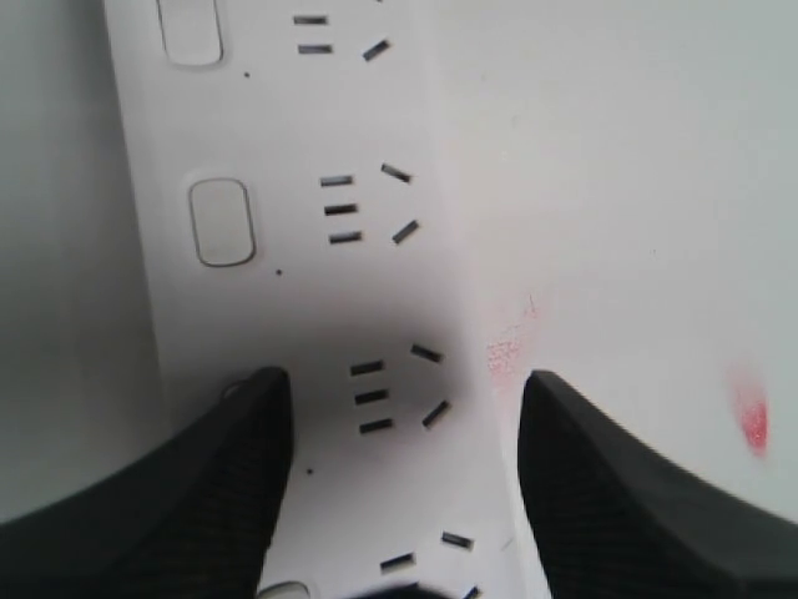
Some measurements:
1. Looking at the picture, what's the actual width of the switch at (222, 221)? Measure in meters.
About 0.011 m, judging by the image.
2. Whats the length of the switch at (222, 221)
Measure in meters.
It's about 0.017 m long.
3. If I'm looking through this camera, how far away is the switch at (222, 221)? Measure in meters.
Estimated at 0.123 m.
